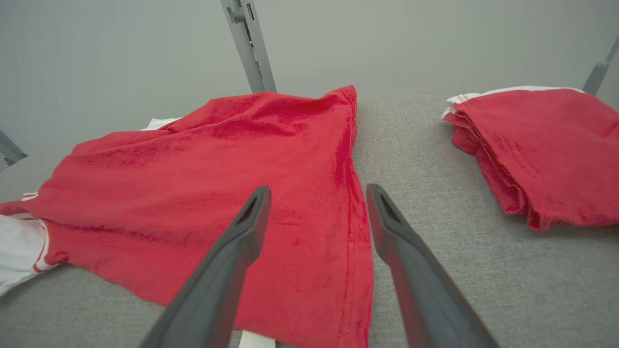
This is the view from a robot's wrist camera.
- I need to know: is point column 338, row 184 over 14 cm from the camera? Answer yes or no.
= Yes.
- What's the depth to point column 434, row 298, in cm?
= 6.1
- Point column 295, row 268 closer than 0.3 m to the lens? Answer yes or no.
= Yes.
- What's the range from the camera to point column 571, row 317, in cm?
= 12.7
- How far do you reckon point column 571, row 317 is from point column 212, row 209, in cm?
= 25.8
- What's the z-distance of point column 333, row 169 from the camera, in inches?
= 8.6
